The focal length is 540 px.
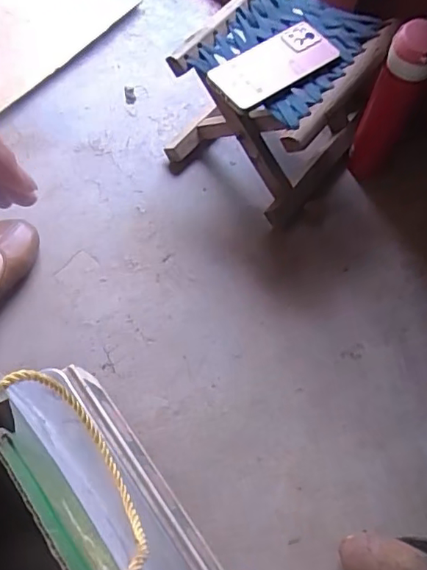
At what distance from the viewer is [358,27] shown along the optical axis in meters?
0.758

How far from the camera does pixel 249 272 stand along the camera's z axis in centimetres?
77.3

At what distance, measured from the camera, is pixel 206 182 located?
86.7 cm

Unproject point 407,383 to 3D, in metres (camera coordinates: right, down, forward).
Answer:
(0.251, 0.129, 0.701)

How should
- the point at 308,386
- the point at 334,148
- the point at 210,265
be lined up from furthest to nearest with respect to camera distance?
1. the point at 334,148
2. the point at 210,265
3. the point at 308,386

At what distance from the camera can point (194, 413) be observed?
66.1 centimetres

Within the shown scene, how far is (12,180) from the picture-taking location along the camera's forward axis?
236mm

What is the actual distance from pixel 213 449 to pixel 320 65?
1.641ft

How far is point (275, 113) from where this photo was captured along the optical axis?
68.1 centimetres

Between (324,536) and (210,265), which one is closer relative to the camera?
(324,536)

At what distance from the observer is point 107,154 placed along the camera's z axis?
864 millimetres

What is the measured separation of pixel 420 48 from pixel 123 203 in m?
0.439

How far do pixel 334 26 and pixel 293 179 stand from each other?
0.203m

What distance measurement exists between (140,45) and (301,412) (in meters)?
0.707

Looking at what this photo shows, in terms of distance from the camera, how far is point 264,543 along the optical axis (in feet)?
1.946

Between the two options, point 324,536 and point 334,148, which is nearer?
point 324,536

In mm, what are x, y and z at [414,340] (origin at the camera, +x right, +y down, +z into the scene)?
(268, 76, 730)

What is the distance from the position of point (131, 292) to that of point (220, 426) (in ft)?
0.730

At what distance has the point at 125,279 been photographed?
753 millimetres

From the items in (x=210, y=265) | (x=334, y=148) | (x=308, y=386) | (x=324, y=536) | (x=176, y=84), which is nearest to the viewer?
(x=324, y=536)

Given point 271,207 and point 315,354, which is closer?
point 315,354

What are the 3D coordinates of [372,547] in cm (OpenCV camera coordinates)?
(16.7, 27.5, 54.9)

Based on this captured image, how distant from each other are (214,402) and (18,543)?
32.6cm
